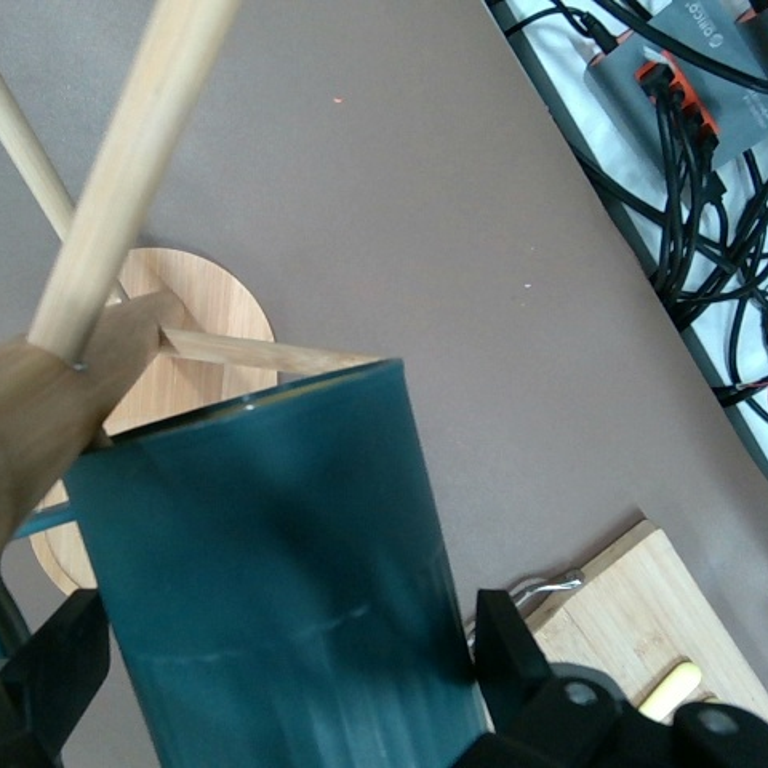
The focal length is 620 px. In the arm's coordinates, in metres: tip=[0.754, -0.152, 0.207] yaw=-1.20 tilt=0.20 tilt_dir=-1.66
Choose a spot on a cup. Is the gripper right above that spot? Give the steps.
Cup: pixel (271, 560)
Going straight down, the gripper lands at: (292, 625)
Gap right in the image ~ -0.008 m
Gap up in the image ~ 0.040 m
Image right, in the arm's axes = (cos(yaw), sin(yaw)) = (cos(-1.20), sin(-1.20)) = (0.362, -0.932)
Image up, in the arm's axes = (-sin(yaw), cos(yaw)) = (0.932, 0.362)
Move = gap right * image right + gap up * image up = -0.008 * (0.362, -0.932) + 0.040 * (0.932, 0.362) = (0.034, 0.022) m
Goal = tip + move = (0.754, -0.152) + (0.034, 0.022) = (0.788, -0.130) m
Distance to move = sqrt(0.034**2 + 0.022**2) = 0.040 m
Lined up (within 0.02 m)? 0.040 >= 0.02, so no
